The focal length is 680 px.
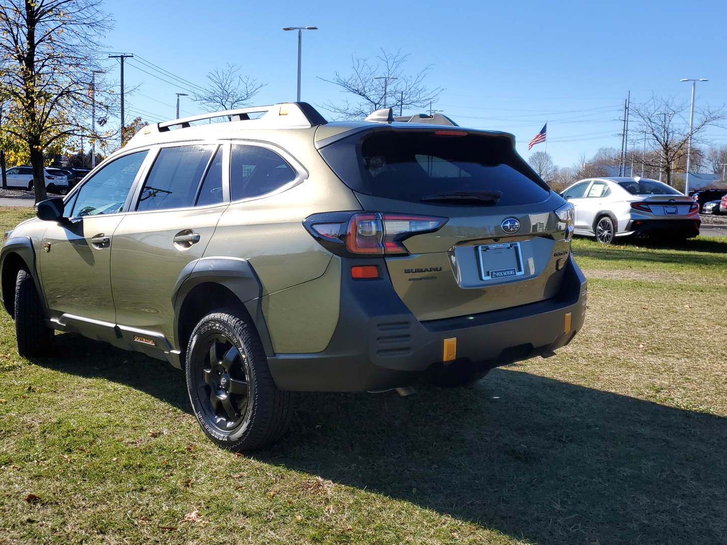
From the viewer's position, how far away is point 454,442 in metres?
3.80

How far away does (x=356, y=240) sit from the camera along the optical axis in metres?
3.03

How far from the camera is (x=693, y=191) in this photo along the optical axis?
50912mm

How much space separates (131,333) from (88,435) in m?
0.74

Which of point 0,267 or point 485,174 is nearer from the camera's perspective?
point 485,174

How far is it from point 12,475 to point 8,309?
2.78m

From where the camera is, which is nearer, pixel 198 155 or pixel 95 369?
pixel 198 155

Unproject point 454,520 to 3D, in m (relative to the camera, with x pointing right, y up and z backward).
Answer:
(0.39, -1.07, -2.94)

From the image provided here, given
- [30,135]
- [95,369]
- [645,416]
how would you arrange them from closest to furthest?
[645,416] → [95,369] → [30,135]

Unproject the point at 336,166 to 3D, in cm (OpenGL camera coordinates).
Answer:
(-13, 51, -325)

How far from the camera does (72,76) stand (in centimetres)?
2481

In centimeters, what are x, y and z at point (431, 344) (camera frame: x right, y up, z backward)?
(31, -33, -313)

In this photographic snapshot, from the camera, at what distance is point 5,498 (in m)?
2.98

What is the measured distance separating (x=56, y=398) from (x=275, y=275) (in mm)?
2120

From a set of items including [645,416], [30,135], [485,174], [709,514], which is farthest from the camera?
[30,135]

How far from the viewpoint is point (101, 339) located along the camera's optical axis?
461 centimetres

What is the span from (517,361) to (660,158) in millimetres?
43370

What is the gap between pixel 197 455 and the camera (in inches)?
140

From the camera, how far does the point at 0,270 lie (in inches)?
219

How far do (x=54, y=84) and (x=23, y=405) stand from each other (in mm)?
23462

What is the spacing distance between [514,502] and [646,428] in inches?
55.1

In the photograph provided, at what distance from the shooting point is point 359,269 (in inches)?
120

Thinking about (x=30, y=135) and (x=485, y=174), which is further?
(x=30, y=135)
